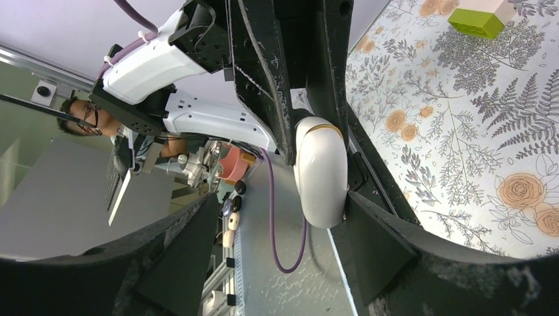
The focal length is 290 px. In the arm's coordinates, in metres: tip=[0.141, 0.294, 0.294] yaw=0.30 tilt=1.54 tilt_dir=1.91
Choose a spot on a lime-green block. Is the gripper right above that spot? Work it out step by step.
Lime-green block: at (476, 23)
Spot straight below the gripper: (527, 277)
Error right in the image ≈ 0.094 m, ignoring height (the point only appears left of the landing spot because of the viewpoint)
Error up in the image ≈ 0.296 m
Image right, in the arm's axes = (cos(yaw), sin(yaw)) = (cos(0.30), sin(0.30)) = (0.955, 0.296)
Image up, in the arm's axes = (-sin(yaw), cos(yaw)) = (-0.296, 0.955)
Move = error right * image right + error up * image up = 0.094 * (0.955, 0.296) + 0.296 * (-0.296, 0.955) = (0.002, 0.311) m
Goal = tip + move = (0.141, 0.294) + (0.002, 0.311) = (0.143, 0.605) m
Length of the move = sqrt(0.002^2 + 0.311^2) = 0.311 m
Lined up (within 0.02 m)? 0.311 >= 0.02, so no
